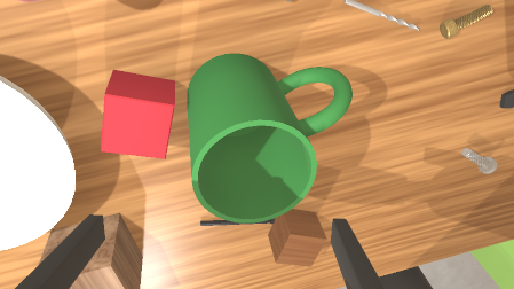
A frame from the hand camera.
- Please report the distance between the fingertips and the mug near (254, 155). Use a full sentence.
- The gap from the gripper tips to the mug near (254, 155) is around 0.13 meters.
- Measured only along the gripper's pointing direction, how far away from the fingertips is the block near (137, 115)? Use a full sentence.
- Counting only the direction the gripper points, the block near (137, 115) is ahead of the jaw tips by 0.10 meters.
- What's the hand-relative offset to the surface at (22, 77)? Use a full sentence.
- From the current fingertip position, the surface at (22, 77) is reached by moving 0.13 meters to the left, 0.04 meters up and 0.12 meters forward.
